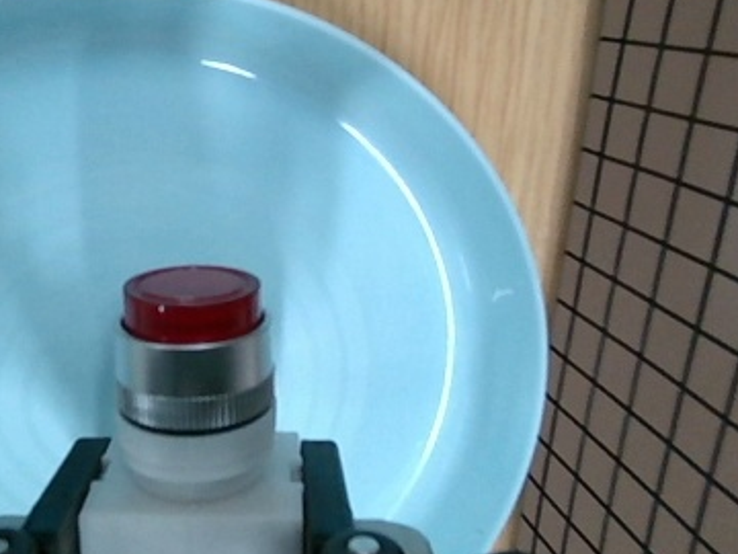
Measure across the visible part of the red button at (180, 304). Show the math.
Real size: about 2.2 cm
Edge pixels: (126, 304), (259, 304)
Size in pixels = 259 - 126 = 133 px
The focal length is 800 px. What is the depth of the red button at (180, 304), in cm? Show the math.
Distance from the camera = focal length * real size / size in pixels = 800 * 2.2 / 133 = 13.2 cm
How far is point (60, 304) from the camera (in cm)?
17.0
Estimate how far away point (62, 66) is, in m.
0.149
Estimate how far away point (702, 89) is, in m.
0.365
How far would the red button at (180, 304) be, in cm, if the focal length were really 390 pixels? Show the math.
Distance from the camera = focal length * real size / size in pixels = 390 * 2.2 / 133 = 6.5 cm
